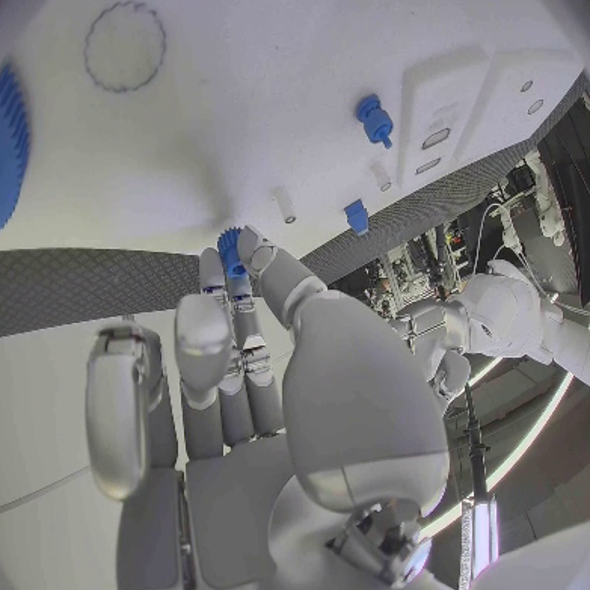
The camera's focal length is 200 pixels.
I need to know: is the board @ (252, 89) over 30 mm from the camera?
yes

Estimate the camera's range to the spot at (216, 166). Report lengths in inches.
3.4 in

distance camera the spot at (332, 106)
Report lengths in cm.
8.1 cm

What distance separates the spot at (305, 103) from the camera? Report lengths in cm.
7.5 cm

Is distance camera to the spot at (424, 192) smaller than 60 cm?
yes

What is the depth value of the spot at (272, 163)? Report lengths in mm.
103 mm

